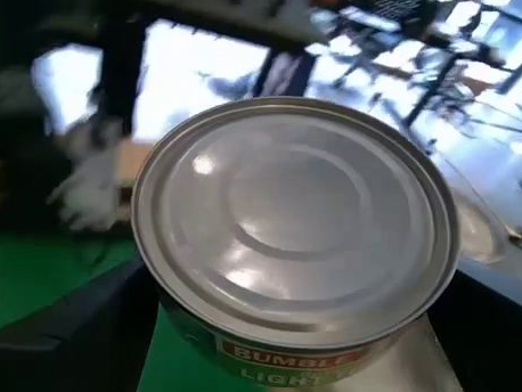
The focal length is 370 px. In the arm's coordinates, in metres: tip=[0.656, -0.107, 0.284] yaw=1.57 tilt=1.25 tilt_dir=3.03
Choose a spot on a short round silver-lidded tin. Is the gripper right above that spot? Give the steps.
Short round silver-lidded tin: pixel (292, 240)
Spot straight below the gripper: (296, 263)
Error right in the image ≈ -0.009 m
Error up in the image ≈ -0.011 m, ignoring height (the point only appears above the landing spot because of the viewpoint)
Image right, in the arm's axes = (cos(yaw), sin(yaw)) = (cos(1.57), sin(1.57)) = (0.001, 1.000)
Image up, in the arm's axes = (-sin(yaw), cos(yaw)) = (-1.000, 0.001)
Move = error right · image right + error up · image up = -0.009 · (0.001, 1.000) + (-0.011) · (-1.000, 0.001) = (0.011, -0.009) m
Target = tip + move = (0.656, -0.107) + (0.011, -0.009) = (0.667, -0.116) m
Distance to move = √(0.011² + (-0.009)²) = 0.014 m
Lined up (within 0.02 m)? 0.014 < 0.02, so yes
